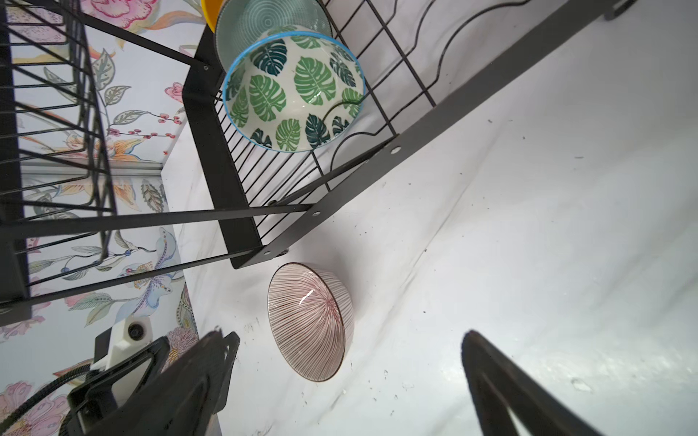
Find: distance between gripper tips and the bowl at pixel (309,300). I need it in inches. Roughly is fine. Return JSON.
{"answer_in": 9}

